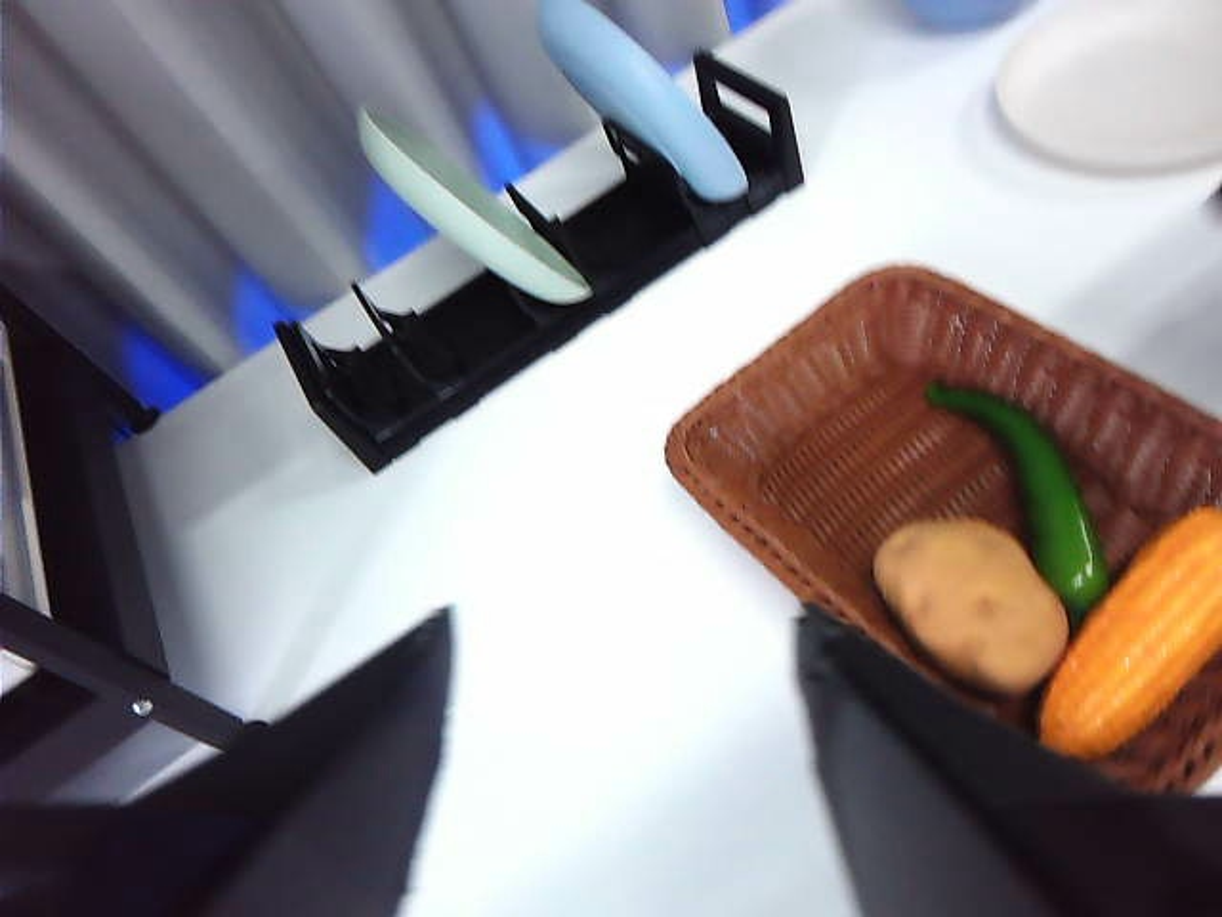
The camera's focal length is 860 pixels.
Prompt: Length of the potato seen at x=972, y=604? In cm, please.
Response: 9.3 cm.

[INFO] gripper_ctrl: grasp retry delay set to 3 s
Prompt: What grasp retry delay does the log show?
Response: The log shows a grasp retry delay of 3 seconds.

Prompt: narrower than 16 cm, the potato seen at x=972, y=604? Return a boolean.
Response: True

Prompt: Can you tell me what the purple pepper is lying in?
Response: The pepper is actually green, and it's lying in a brown woven basket.

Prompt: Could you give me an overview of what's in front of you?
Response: A white tabletop holds a brown basket with a green pepper, a potato and a ridged orange item that looks like corn. Behind it, a black rack holds a pale green dish and a light blue one, with a pale round plate off to the right. Grey curtains hang at the back, and a dark-framed shelf stands on the left.

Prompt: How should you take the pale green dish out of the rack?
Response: Grip it gently by its raised rim and lift it straight out of its slot so it doesn't knock against the dividers.

